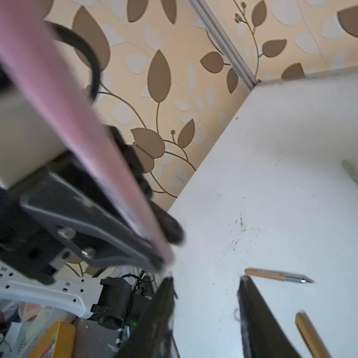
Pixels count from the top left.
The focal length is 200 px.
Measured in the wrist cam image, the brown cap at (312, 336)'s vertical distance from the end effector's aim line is 22 cm down.
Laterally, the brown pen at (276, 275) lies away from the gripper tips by 12 cm right.
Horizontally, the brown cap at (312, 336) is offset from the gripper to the right.
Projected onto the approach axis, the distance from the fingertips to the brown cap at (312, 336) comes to 9 cm.
